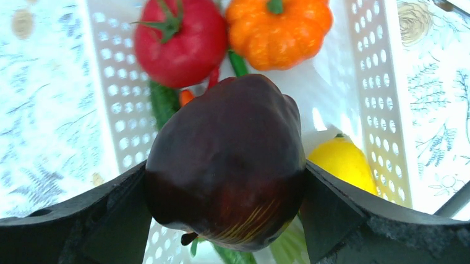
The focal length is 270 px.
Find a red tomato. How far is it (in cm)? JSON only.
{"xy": [180, 39], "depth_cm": 20.3}
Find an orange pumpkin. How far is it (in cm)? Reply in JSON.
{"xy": [278, 17], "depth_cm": 19.4}
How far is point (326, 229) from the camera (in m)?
0.098
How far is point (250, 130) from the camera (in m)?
0.110
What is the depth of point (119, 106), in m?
0.215
